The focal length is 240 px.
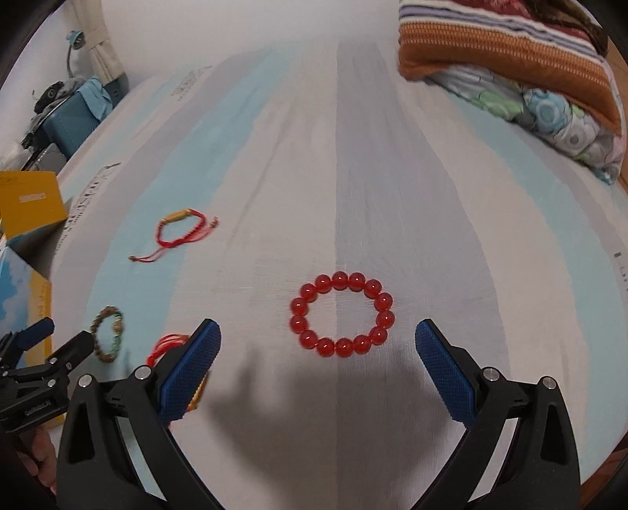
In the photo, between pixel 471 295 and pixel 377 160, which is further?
pixel 377 160

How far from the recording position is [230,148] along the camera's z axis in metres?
0.326

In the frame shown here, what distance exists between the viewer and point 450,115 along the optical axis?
38.6 centimetres

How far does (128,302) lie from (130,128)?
64.2cm

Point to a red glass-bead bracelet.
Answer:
[342, 315]

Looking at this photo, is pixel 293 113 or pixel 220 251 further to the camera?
pixel 293 113

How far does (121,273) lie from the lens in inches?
8.15

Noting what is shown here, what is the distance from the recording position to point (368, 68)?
52.7cm

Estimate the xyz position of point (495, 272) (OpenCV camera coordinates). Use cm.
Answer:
(16.9, 1.6, 19.0)

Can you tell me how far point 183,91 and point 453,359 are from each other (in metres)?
0.901

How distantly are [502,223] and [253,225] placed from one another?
279 millimetres

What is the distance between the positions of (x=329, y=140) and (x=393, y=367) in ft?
0.976

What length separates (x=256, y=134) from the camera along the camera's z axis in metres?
0.345

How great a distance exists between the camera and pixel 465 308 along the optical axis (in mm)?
174

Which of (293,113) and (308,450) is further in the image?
(293,113)

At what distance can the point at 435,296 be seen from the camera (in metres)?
0.183

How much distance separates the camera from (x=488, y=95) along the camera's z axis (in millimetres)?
404

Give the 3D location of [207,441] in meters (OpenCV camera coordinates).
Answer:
(-0.085, 0.140, 0.127)
